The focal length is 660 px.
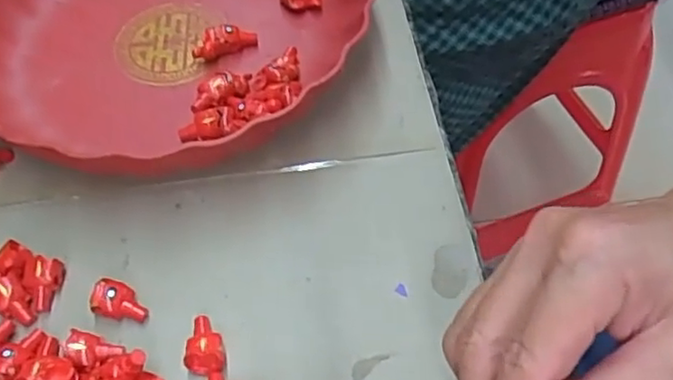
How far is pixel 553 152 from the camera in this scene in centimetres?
121.0

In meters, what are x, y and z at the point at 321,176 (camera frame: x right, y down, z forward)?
(-0.008, -0.007, 0.346)

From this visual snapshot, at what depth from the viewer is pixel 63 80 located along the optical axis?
0.38 metres

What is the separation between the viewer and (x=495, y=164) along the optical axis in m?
1.23

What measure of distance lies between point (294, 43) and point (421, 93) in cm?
8.6

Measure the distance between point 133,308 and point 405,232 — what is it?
13.4cm

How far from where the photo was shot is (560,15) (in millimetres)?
607

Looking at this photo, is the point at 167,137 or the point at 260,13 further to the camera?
the point at 260,13

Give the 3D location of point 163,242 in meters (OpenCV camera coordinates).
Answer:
(-0.086, 0.026, 0.327)

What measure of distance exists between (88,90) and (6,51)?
6.5 centimetres

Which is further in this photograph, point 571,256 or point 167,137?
point 167,137

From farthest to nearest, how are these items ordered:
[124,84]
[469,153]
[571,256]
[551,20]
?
[469,153], [551,20], [124,84], [571,256]

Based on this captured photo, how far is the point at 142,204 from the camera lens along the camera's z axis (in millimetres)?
341

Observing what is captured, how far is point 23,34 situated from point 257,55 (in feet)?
0.49

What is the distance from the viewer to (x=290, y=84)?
0.36 meters

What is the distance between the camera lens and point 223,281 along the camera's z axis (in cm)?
31.3

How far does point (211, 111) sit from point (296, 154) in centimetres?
5.1

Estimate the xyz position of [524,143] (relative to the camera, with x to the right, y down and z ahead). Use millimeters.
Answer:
(344, -85, 1201)

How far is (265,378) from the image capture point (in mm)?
286

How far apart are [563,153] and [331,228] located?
98.3 centimetres

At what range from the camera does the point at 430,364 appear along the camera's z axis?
28.5 cm

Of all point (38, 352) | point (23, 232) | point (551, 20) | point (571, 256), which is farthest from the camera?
point (551, 20)
